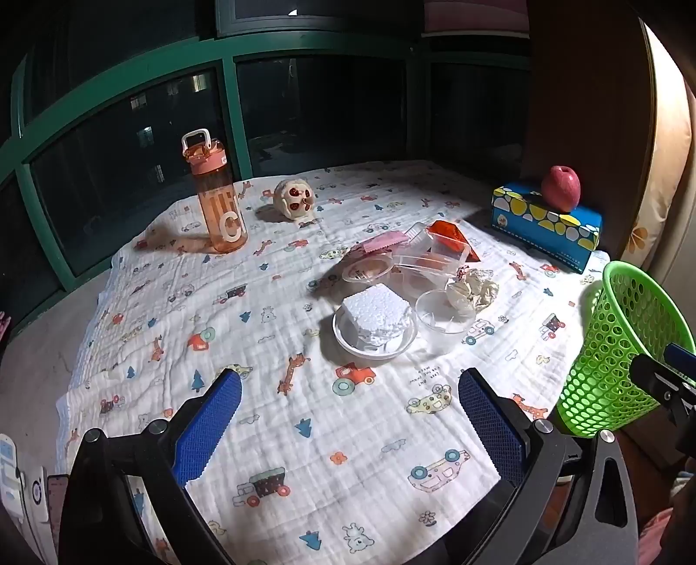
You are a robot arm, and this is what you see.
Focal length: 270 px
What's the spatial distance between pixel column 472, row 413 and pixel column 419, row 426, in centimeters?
It comes to 14.1 centimeters.
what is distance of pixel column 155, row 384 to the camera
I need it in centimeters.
25.8 centimeters from the camera.
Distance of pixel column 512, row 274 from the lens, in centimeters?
Roughly 36.6 centimeters from the viewpoint.
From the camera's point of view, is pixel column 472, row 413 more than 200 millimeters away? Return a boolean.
False
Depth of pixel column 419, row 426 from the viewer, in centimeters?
Depth: 21.5 centimeters.
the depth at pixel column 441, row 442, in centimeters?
Close to 19.9 centimeters.
